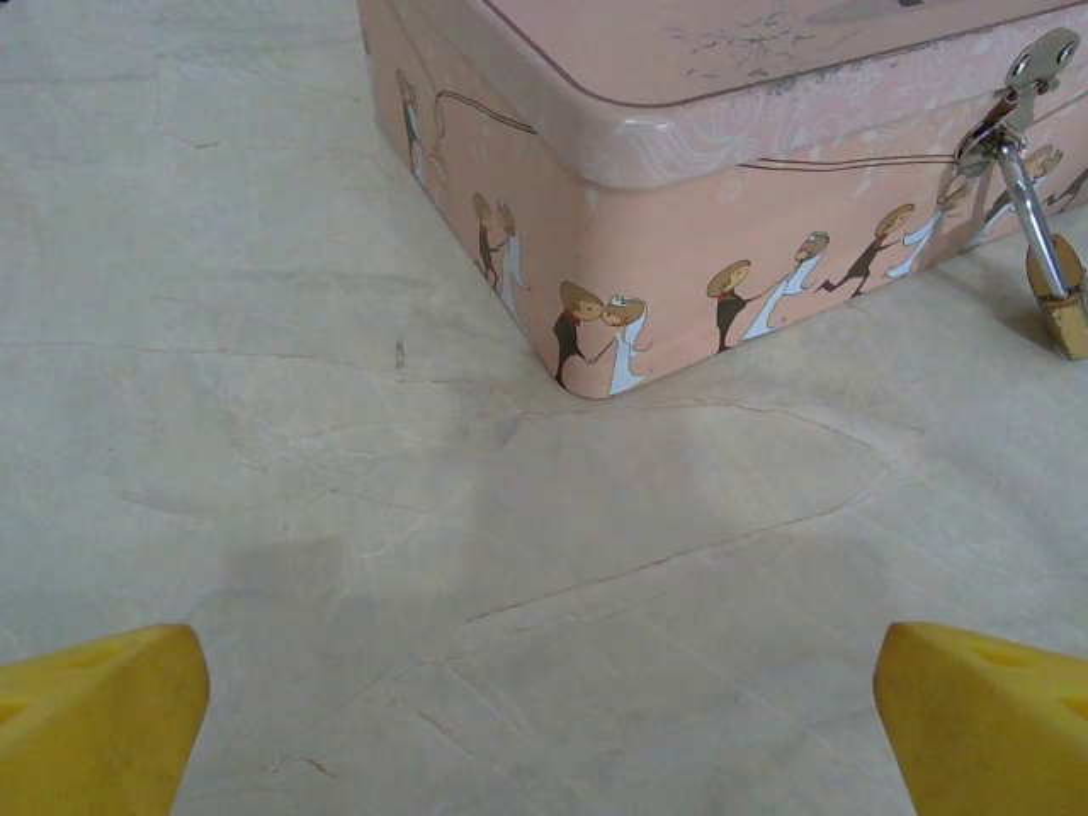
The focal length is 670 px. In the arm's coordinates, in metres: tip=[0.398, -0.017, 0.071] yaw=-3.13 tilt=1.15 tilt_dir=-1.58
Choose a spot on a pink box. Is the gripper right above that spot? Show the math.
Pink box: pixel (767, 254)
Where the gripper would land: (524, 753)
Gap right in the image ≈ 0.060 m
Gap up in the image ≈ 0.106 m
Image right, in the arm's axes = (cos(yaw), sin(yaw)) = (cos(-3.13), sin(-3.13)) = (-1.000, -0.012)
Image up, in the arm's axes = (-sin(yaw), cos(yaw)) = (0.012, -1.000)
Move = gap right × image right + gap up × image up = 0.060 × (-1.000, -0.012) + 0.106 × (0.012, -1.000) = (-0.059, -0.107) m
New position = tip + move = (0.398, -0.017) + (-0.059, -0.107) = (0.339, -0.124) m
Distance to move = √((-0.059)² + (-0.107)²) = 0.122 m
Lined up (within 0.02 m)? 0.122 ≥ 0.02, so no
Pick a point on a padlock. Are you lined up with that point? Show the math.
Padlock: pixel (1056, 293)
Where the gripper would land: (524, 753)
Gap right in the image ≈ 0.149 m
Gap up in the image ≈ 0.112 m
Image right, in the arm's axes = (cos(yaw), sin(yaw)) = (cos(-3.13), sin(-3.13)) = (-1.000, -0.012)
Image up, in the arm's axes = (-sin(yaw), cos(yaw)) = (0.012, -1.000)
Move = gap right × image right + gap up × image up = 0.149 × (-1.000, -0.012) + 0.112 × (0.012, -1.000) = (-0.148, -0.114) m
New position = tip + move = (0.398, -0.017) + (-0.148, -0.114) = (0.250, -0.131) m
Distance to move = √((-0.148)² + (-0.114)²) = 0.187 m
Lined up (within 0.02 m)? 0.187 ≥ 0.02, so no
